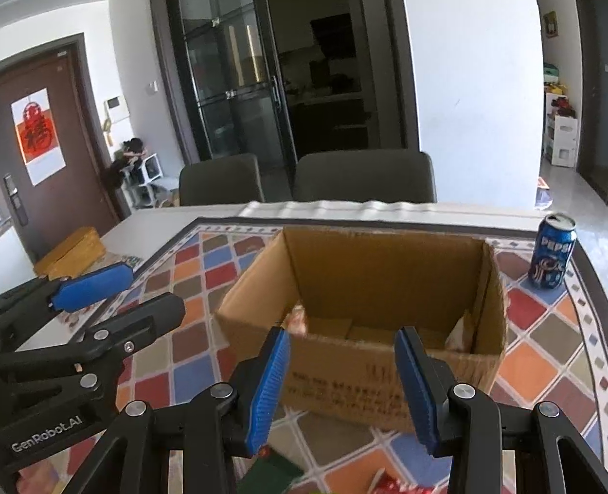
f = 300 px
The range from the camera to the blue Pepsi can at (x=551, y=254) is 31cm.
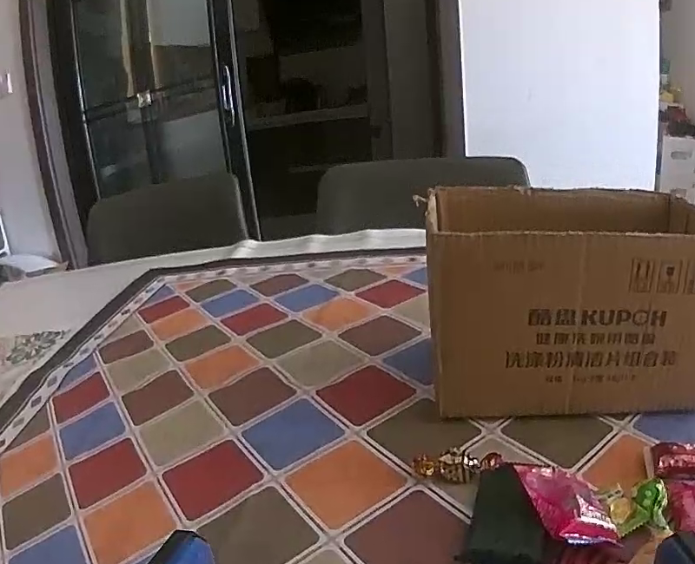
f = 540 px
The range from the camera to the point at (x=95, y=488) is 38cm.
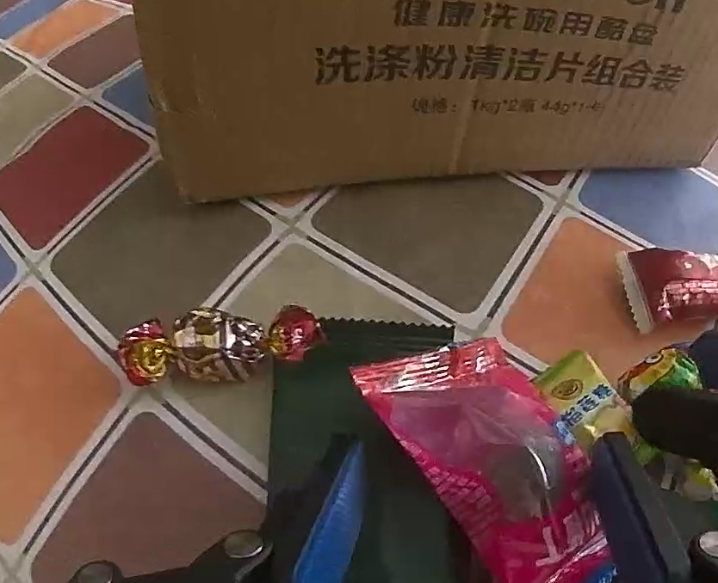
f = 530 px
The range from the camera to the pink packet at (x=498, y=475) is 11cm.
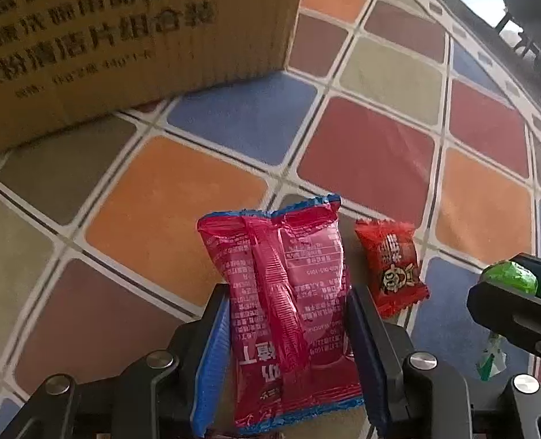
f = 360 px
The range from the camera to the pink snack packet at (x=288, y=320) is 11cm.
